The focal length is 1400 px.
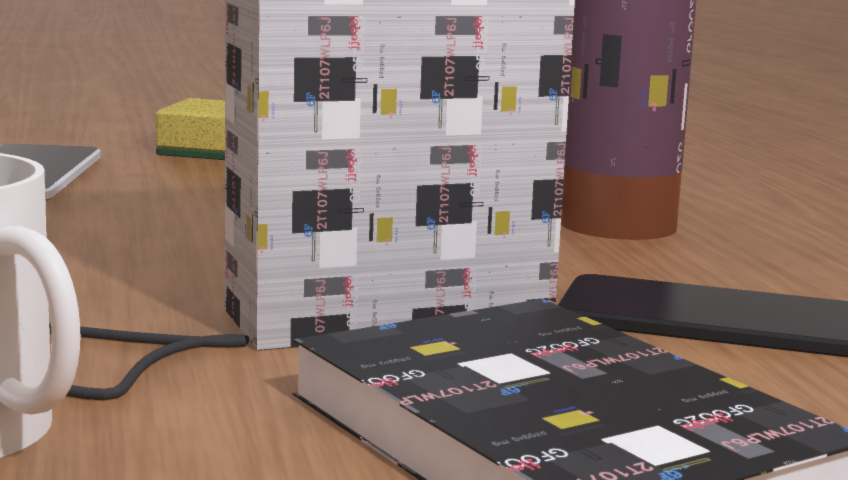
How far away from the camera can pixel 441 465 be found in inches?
19.77

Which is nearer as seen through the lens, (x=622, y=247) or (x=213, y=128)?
(x=622, y=247)

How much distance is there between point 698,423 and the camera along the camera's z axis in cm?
51.1

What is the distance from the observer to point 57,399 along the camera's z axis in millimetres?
499

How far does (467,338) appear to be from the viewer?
0.596 m

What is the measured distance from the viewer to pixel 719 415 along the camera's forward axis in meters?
0.519

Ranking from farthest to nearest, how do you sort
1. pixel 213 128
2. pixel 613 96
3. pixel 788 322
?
pixel 213 128 → pixel 613 96 → pixel 788 322

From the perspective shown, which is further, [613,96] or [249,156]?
[613,96]

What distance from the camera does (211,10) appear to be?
2.240m

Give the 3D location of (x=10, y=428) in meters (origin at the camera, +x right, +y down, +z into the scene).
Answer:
(-0.154, 0.070, 0.520)

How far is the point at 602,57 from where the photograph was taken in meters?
0.855

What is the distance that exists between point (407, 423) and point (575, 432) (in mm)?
64

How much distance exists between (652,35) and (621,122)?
56 millimetres

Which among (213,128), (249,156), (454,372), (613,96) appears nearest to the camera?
(454,372)

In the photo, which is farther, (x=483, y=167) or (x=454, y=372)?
(x=483, y=167)

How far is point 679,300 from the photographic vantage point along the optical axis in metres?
0.722

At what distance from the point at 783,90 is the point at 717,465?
116.7 cm

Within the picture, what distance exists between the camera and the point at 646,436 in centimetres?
49.7

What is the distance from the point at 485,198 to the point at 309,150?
9.2 centimetres

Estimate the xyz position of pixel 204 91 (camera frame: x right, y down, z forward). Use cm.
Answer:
(-22.1, -14.9, 140.7)

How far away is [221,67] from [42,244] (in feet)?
3.673

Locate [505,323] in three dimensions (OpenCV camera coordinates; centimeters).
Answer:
(3.6, 3.7, 61.8)

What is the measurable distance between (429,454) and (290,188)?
0.561ft
